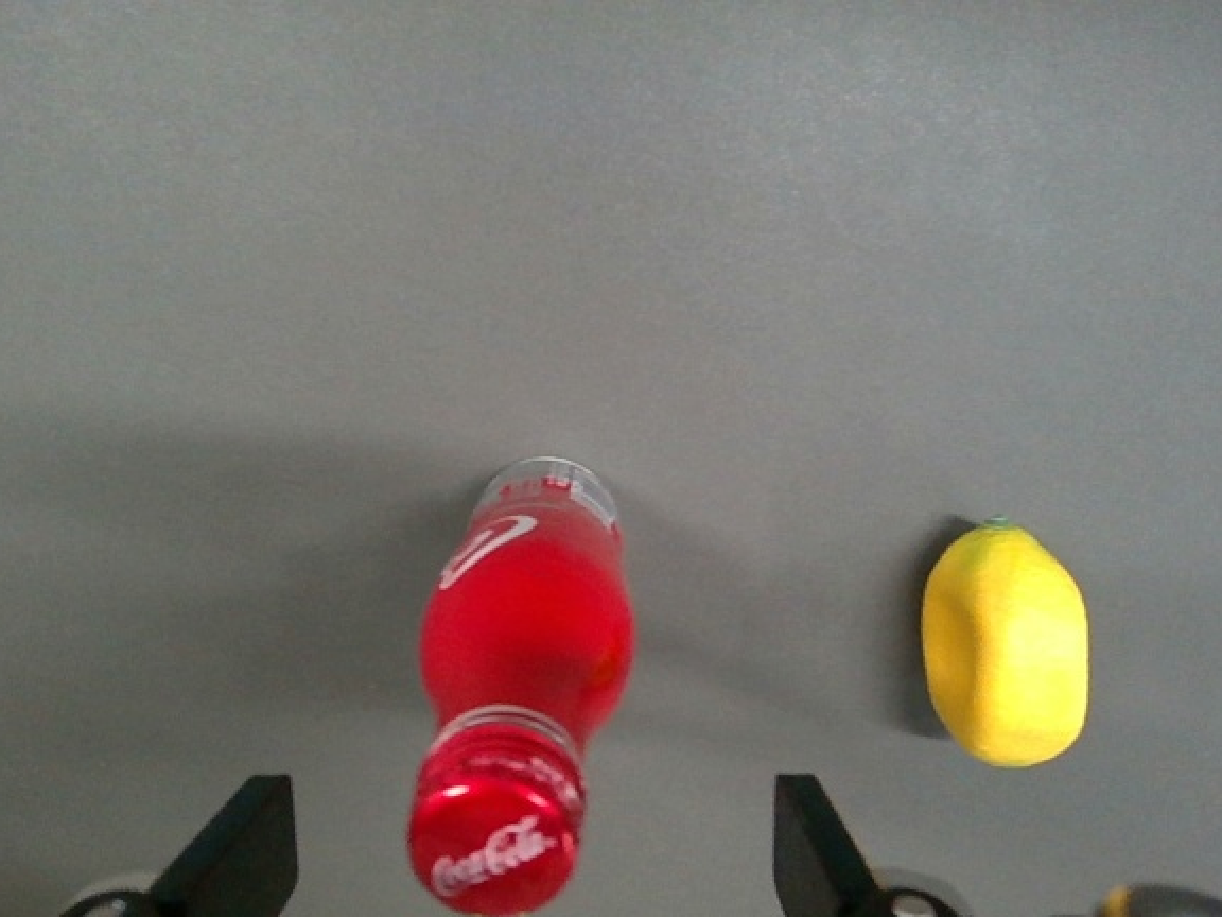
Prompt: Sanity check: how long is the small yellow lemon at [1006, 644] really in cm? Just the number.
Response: 8.2

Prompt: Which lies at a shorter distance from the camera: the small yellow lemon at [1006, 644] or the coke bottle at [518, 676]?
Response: coke bottle

